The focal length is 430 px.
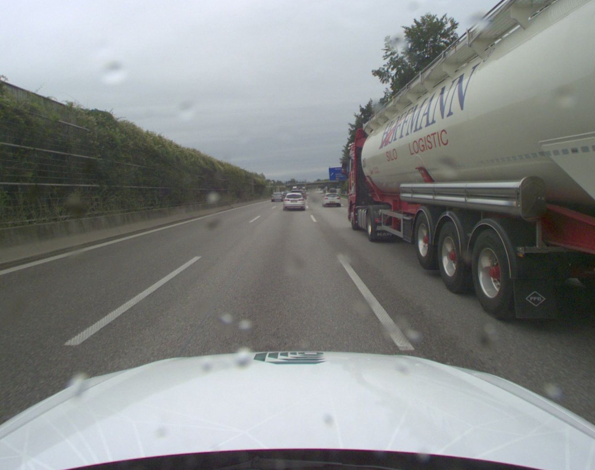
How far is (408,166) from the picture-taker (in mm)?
8881

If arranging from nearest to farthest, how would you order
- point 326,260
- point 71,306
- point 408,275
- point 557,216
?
point 557,216 < point 71,306 < point 408,275 < point 326,260

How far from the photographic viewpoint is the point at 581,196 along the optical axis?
4126mm

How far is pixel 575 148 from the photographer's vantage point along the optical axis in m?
3.77

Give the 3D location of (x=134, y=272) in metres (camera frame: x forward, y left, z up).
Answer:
(8.23, 3.15, -0.70)

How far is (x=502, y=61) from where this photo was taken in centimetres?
468

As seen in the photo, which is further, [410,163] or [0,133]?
[0,133]

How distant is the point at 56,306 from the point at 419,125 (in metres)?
6.53

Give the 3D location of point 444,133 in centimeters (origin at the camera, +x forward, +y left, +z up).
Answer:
(641, -223, 153)

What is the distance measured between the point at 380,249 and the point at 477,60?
6.09 m

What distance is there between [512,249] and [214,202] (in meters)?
31.3

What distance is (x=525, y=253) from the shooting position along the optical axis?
14.5ft

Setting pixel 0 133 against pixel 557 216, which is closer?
pixel 557 216

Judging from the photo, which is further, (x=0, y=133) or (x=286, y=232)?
(x=286, y=232)

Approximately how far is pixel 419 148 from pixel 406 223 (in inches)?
127

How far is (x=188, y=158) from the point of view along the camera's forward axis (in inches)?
1089

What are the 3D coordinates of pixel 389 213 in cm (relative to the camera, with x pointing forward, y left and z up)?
(1037, -223, 54)

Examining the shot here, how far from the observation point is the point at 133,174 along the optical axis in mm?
18952

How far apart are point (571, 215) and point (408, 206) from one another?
6264 mm

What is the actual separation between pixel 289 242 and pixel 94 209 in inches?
305

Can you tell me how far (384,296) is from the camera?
20.9ft

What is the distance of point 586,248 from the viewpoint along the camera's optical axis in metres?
3.91

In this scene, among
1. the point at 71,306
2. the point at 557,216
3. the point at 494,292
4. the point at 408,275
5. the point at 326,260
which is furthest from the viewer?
the point at 326,260
